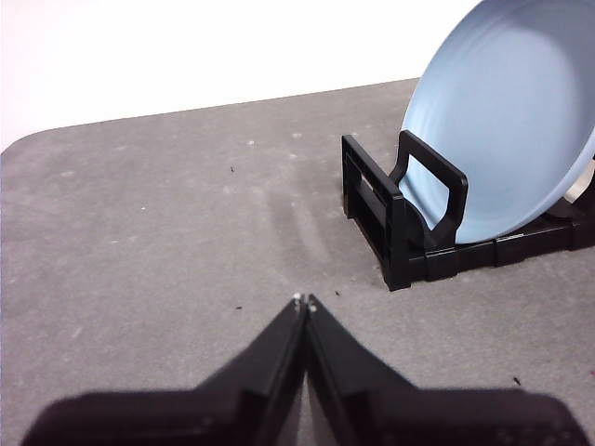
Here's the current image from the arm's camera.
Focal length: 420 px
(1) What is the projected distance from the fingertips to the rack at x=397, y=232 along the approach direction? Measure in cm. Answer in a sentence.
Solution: Measured along the approach axis, the fingertips are short of the rack at x=397, y=232 by 14.9 centimetres.
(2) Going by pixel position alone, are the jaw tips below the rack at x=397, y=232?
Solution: Yes.
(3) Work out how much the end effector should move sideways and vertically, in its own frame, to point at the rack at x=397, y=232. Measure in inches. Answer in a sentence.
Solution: In gripper coordinates, pointing the fingers straight at the rack at x=397, y=232 calls for a shift of 2.5 inches to the right and 1.3 inches down.
